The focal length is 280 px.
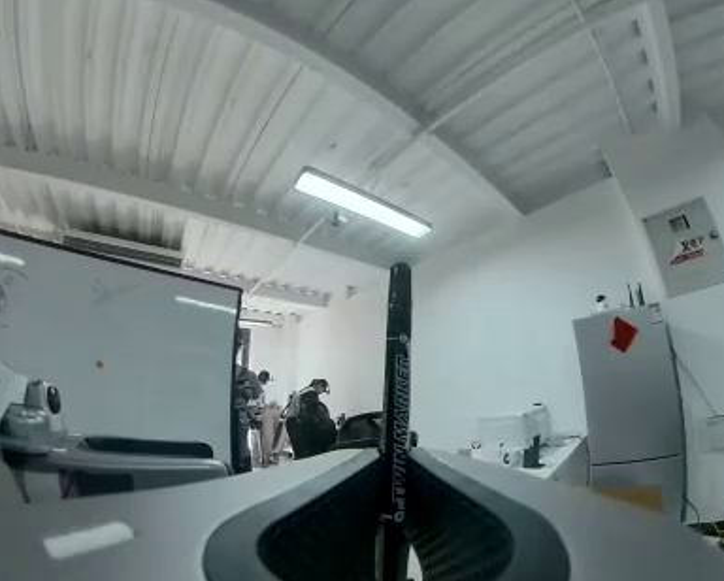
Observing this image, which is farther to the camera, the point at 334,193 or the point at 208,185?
the point at 208,185

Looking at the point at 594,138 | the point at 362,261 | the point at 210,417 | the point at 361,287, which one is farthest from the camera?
the point at 361,287

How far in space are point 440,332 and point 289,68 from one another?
254.1 cm

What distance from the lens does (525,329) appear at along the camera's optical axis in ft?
6.89

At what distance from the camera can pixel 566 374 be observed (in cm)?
173.5

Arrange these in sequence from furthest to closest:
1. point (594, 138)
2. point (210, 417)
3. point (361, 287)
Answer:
1. point (361, 287)
2. point (594, 138)
3. point (210, 417)

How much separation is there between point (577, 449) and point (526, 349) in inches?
36.71

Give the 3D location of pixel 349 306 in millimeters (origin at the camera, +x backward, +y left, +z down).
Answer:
(-4369, 191, 245)

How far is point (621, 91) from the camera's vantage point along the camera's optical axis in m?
1.20

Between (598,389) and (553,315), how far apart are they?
0.88m

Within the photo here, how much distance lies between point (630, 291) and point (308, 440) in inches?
97.00

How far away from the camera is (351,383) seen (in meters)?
3.92

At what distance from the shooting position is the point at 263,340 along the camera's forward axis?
479.1cm

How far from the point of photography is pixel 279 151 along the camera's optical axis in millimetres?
1977

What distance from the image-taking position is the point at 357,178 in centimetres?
226.7

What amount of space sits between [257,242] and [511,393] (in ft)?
9.93

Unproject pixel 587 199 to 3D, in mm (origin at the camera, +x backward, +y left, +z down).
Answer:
(-1845, -1797, -783)

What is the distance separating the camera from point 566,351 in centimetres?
177.4

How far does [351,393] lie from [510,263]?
2.74m

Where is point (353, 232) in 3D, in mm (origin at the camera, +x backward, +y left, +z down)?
(-3081, 97, -626)

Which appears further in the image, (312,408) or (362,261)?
(362,261)

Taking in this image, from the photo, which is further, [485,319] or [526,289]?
[485,319]

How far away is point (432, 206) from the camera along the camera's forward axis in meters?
2.60
